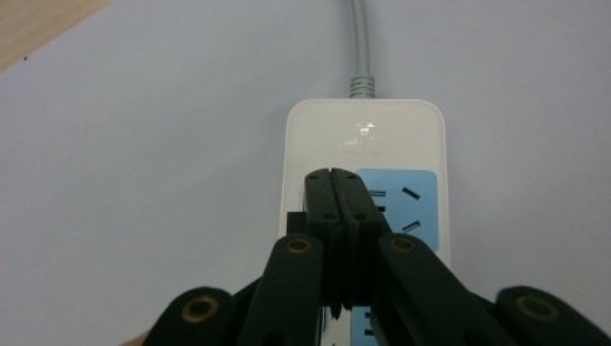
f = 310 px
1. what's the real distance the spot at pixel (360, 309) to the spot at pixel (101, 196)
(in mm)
Approximately 156 millimetres.
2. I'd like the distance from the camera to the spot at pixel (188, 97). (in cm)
Approximately 18.7 centimetres.
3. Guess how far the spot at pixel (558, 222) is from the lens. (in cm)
Approximately 15.2 centimetres.
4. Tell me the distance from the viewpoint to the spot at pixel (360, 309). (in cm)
Approximately 12.0 centimetres.
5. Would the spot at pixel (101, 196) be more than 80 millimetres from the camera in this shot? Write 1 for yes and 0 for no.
1
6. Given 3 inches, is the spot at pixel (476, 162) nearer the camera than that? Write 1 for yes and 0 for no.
0
